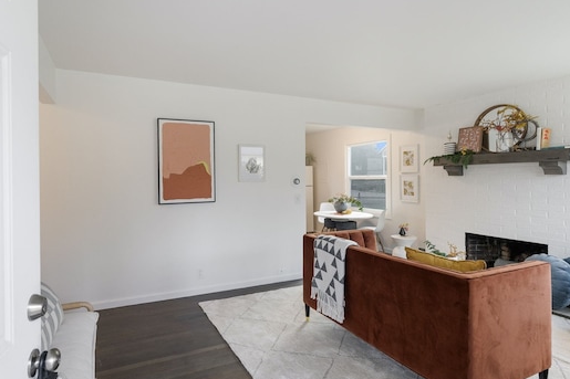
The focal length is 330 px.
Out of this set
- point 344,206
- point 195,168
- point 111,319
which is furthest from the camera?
point 344,206

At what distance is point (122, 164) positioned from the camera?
3392 mm

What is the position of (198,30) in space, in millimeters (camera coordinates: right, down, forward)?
(-649, -1192, 2389)

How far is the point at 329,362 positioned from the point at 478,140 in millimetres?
3610

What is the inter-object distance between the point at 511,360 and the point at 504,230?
2974 mm

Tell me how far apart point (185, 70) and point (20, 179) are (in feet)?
9.39

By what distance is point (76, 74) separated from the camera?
10.3 ft

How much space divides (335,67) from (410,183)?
316 centimetres

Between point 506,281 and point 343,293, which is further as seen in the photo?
point 343,293

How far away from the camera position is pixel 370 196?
21.8 feet

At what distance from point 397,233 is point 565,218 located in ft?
7.68

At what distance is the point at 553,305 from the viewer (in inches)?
137

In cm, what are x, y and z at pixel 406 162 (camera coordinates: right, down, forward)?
(206, -46, 581)

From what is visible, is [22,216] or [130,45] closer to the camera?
[22,216]

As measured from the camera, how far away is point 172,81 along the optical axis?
11.7 feet

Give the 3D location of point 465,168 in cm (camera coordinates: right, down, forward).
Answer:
(255, -31, 490)

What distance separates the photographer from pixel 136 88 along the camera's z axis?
11.3ft

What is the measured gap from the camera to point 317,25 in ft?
7.83

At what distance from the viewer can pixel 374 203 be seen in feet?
21.5

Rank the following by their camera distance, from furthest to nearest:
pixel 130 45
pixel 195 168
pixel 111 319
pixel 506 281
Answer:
1. pixel 195 168
2. pixel 111 319
3. pixel 130 45
4. pixel 506 281

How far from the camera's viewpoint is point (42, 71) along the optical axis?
8.16ft

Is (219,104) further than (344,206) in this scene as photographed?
No

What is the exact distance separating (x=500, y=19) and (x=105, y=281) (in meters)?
4.13
